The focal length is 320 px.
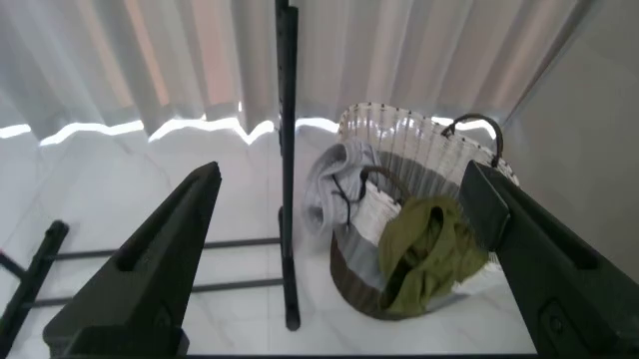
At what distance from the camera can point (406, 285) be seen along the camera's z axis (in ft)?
1.861

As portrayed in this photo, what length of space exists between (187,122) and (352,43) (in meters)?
0.777

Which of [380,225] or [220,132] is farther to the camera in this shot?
[220,132]

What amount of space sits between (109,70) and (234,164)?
1.922ft

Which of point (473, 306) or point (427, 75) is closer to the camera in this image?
point (473, 306)

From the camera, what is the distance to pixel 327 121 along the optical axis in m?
1.479

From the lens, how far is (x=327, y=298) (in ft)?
3.077

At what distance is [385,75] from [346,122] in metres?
0.626

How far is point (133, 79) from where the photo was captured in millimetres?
1206

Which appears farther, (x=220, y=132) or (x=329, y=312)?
(x=220, y=132)

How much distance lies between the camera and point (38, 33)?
3.647 feet

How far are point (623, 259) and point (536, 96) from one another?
589 millimetres

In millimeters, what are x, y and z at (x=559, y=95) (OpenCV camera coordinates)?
(809, -285, 1077)

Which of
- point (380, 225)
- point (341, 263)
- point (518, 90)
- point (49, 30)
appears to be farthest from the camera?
point (518, 90)

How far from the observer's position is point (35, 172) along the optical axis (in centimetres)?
118.6

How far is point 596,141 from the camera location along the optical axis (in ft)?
3.161

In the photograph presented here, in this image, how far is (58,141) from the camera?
4.261 feet

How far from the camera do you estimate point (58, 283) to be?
0.910m

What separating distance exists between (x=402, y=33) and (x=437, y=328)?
0.986 m

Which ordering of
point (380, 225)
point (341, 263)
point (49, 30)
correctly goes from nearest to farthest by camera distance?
point (380, 225) < point (341, 263) < point (49, 30)

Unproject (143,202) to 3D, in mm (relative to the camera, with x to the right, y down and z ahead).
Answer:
(-603, 79, 1125)

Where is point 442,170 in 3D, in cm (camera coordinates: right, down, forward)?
(32.6, -2.7, 84.5)

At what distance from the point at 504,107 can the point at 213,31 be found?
1.245 meters
